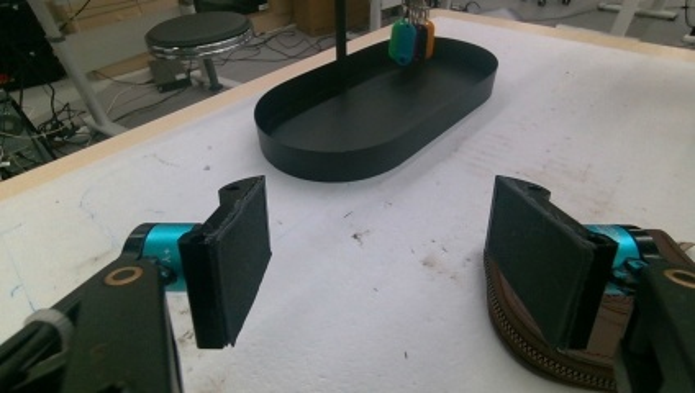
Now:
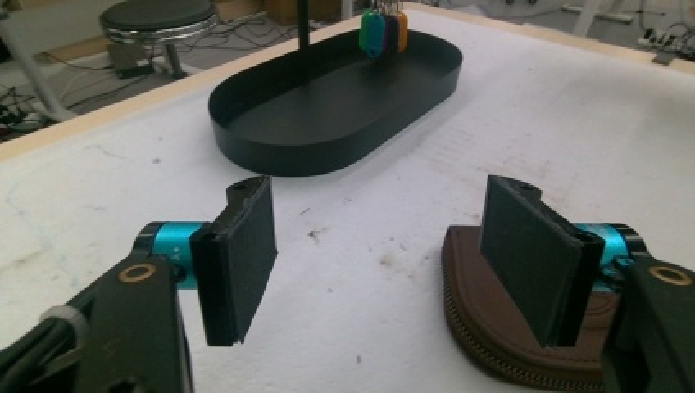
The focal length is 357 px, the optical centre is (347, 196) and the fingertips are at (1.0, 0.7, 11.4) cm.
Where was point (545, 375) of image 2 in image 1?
[594, 375]
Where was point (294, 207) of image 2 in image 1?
[337, 210]
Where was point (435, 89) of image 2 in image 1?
[470, 95]
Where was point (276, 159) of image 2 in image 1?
[317, 165]
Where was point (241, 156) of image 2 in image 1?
[285, 163]
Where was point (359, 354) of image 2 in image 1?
[406, 350]
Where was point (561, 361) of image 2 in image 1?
[611, 360]
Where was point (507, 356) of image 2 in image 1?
[556, 354]
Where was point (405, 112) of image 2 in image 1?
[441, 118]
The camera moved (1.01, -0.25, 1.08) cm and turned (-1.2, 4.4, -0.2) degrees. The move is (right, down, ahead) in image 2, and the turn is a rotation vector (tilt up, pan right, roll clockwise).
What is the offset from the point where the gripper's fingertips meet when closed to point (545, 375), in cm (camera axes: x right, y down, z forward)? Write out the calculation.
Match in image 1: (594, 375)
Lens distortion: small
Without the rotation = (594, 375) rotated by (1.2, -4.4, 0.2) degrees = (553, 358)
Shift in y = 358 - 375 = -17 px
Pixels from centre = 358 - 196 = 162 px
Depth = (focal length * move down - pixels from centre * move ahead) / shift = (357 * (-0.25) - 162 * 1.08) / (-17) = (-89.25 - 174.96) / (-17) = -264.21 / (-17) = 15.5 cm
Right of the camera ≈ 8.7 cm
Down from the camera ≈ 7.9 cm
From the fingertips = (right, down, depth) - fingertips = (8.7, 7.9, 15.5) - (1.0, 0.7, 11.4) = (7.7, 7.2, 4.1) cm
Is that point where the fingertips would close? no
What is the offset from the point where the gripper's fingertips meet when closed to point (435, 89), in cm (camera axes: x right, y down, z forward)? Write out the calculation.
Match in image 1: (470, 95)
Lens distortion: small
Without the rotation = (470, 95) rotated by (1.2, -4.4, 0.2) degrees = (441, 90)
Shift in x = 441 - 435 = 6 px, too small to triangulate
Depth ≈ 34.3 cm
Right of the camera = (x - centre x) * depth / focal length = (435 - 347) * 34.3 / 357 = 8.5 cm
Down from the camera = (y - centre y) * depth / focal length = (89 - 196) * 34.3 / 357 = -10.3 cm
From the fingertips = (right, down, depth) - fingertips = (8.5, -10.3, 34.3) - (1.0, 0.7, 11.4) = (7.5, -11.0, 22.9) cm
Is that point where the fingertips would close? no
